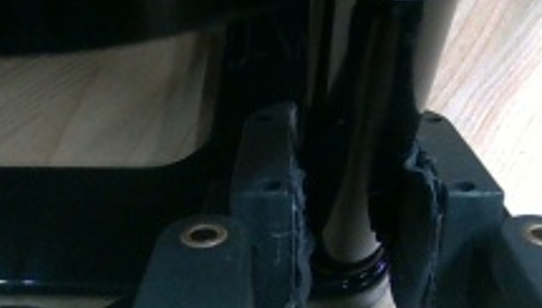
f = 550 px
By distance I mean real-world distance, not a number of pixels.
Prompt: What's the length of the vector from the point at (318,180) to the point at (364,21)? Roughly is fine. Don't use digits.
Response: Three centimetres

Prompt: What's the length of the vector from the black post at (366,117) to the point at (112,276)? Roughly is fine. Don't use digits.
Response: Six centimetres

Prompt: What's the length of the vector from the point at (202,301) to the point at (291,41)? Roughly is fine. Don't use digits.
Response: Nine centimetres

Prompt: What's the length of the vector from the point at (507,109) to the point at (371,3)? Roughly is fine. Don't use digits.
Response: Nine centimetres

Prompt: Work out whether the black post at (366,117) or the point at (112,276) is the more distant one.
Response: The point at (112,276)

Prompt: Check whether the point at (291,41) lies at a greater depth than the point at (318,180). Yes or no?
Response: Yes

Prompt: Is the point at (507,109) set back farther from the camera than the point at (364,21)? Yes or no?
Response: Yes

